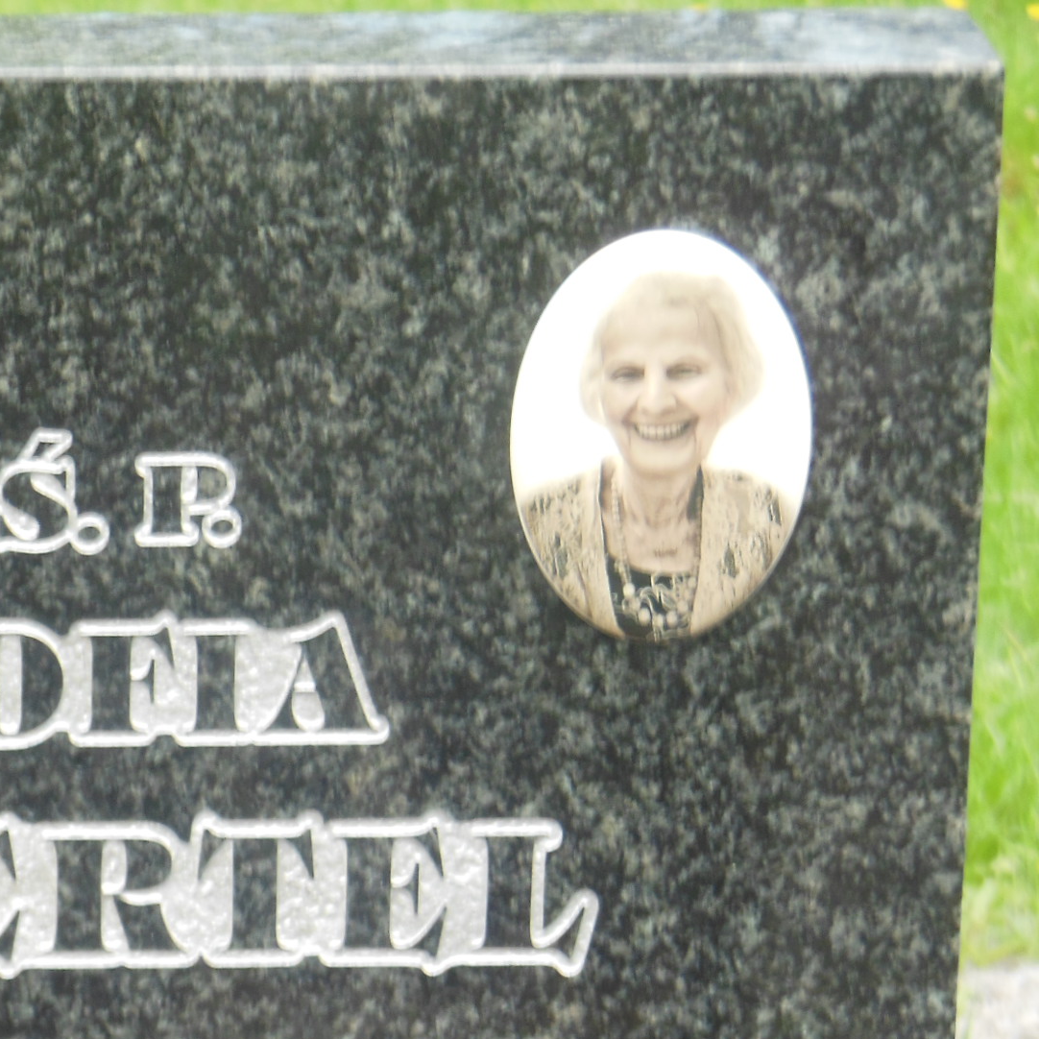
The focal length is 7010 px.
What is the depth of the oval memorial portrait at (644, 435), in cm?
252.0
